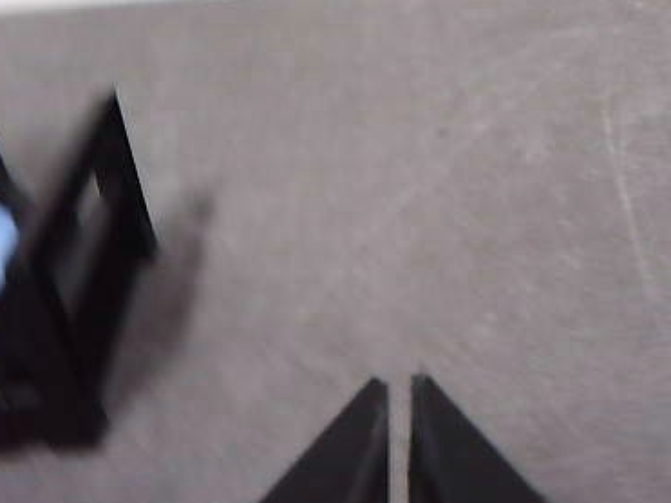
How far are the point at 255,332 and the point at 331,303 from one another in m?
0.033

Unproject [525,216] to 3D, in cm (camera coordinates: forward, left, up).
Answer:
(37.6, -8.9, 1.6)

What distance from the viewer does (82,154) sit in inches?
12.03

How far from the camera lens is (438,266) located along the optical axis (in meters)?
0.352

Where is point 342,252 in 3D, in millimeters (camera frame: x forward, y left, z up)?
(368, -3, 0)

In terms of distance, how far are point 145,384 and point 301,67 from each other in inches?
11.65

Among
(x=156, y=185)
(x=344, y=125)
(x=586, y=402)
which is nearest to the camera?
(x=586, y=402)

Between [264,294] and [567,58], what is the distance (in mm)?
289

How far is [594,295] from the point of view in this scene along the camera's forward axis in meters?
0.325

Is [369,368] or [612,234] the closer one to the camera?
[369,368]

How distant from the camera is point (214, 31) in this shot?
622 millimetres

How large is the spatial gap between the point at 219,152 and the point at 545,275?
203 mm

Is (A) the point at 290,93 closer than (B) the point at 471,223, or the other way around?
(B) the point at 471,223

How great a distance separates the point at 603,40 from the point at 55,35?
1.355 feet

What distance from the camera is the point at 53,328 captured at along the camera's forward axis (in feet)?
0.862

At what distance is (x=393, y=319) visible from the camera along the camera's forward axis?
1.073 feet

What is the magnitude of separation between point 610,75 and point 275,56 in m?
0.227

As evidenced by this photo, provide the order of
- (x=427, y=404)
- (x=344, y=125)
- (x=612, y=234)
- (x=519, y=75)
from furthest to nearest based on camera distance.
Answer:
(x=519, y=75) > (x=344, y=125) > (x=612, y=234) > (x=427, y=404)

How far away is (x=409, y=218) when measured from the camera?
384 mm

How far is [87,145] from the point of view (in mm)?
312

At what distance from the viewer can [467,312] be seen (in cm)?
32.6

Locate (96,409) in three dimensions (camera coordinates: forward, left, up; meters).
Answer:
(0.292, 0.082, -0.054)

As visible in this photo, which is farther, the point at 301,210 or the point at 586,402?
the point at 301,210
